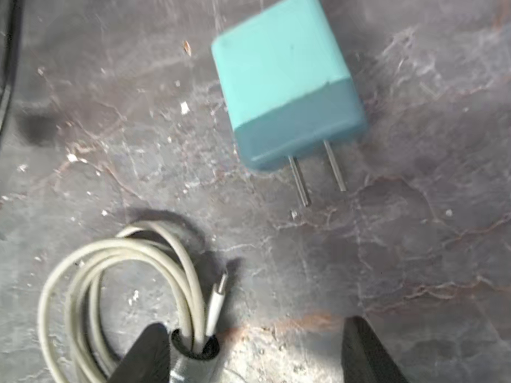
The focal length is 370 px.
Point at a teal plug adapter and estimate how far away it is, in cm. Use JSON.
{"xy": [295, 108], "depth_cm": 11.7}
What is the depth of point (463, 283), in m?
0.12
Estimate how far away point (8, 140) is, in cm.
19.8
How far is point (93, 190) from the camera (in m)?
0.17
